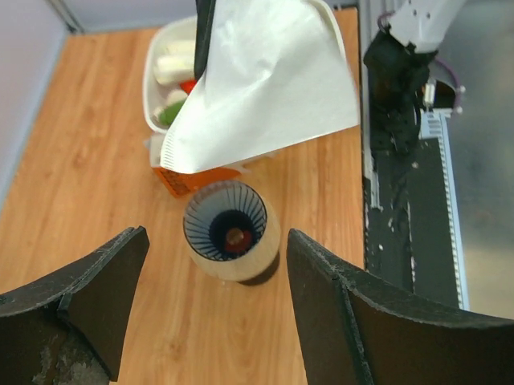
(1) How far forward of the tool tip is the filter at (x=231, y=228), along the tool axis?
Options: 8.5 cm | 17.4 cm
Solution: 17.4 cm
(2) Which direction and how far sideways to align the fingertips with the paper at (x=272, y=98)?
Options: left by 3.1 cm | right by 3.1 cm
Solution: right by 3.1 cm
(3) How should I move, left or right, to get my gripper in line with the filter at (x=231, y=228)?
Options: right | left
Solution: right
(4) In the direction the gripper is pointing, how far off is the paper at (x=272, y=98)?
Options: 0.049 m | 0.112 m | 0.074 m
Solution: 0.074 m
